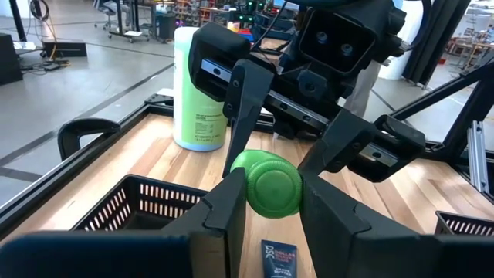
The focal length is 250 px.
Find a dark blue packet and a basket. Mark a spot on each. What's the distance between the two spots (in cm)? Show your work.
Dark blue packet: at (279, 252), depth ≈ 30.3 cm
Basket: at (144, 201), depth ≈ 32.7 cm
Offset in the image plane ≈ 18.2 cm
Depth offset = 32.7 - 30.3 = 2.4 cm
Straight-line distance = √(offset in the image plane² + depth offset²) = √(18.2² + 2.4²) = 18.4 cm
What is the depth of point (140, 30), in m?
5.31
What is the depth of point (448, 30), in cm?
389.2
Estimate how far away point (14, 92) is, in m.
2.57
